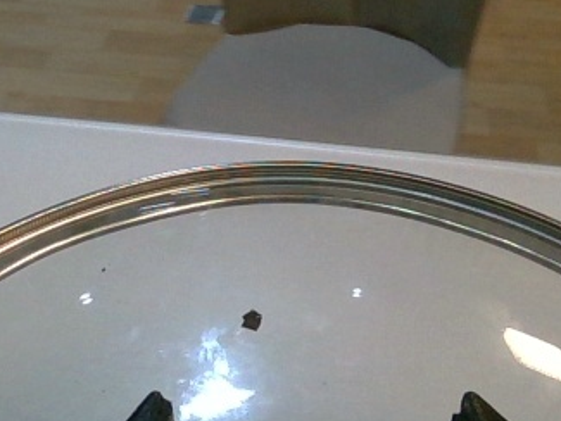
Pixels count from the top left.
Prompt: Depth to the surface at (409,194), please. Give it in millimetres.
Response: 178 millimetres

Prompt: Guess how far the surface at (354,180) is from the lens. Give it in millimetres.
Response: 181 millimetres

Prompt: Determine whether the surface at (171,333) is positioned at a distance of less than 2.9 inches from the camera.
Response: no

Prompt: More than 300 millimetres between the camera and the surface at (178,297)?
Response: no

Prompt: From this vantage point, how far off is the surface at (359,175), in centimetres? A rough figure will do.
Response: 18 centimetres

